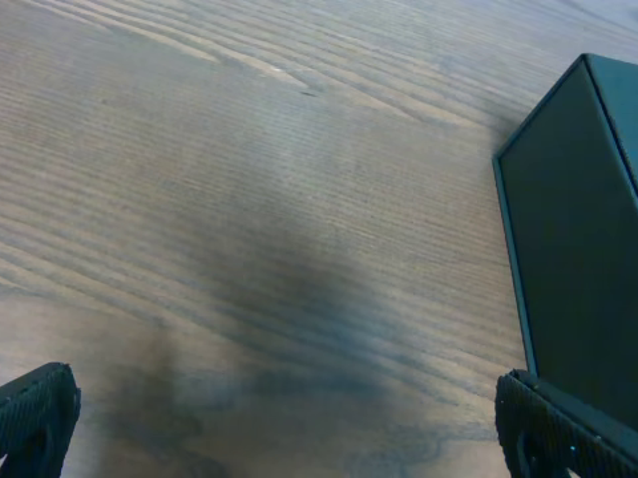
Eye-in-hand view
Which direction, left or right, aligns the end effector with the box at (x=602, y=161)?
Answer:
Right.
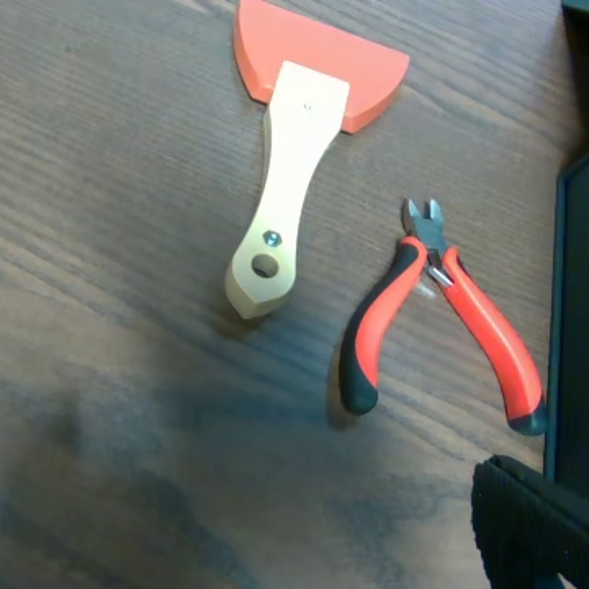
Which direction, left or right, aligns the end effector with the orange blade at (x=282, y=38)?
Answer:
Right.
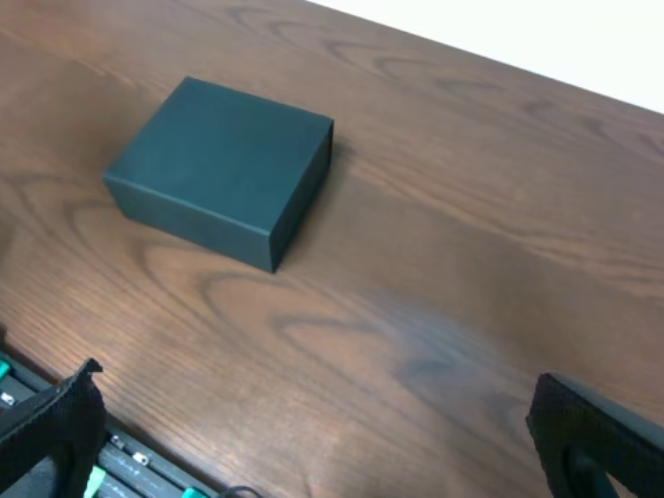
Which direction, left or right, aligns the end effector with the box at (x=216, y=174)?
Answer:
Left.
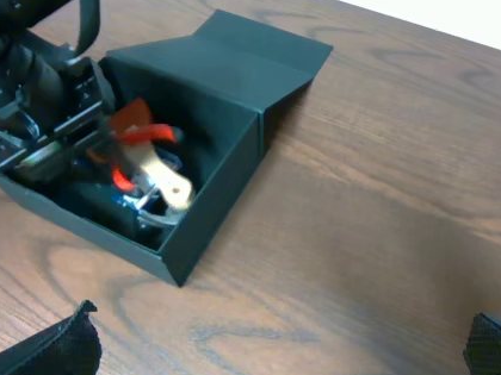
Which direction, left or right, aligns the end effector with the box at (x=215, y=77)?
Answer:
Left.
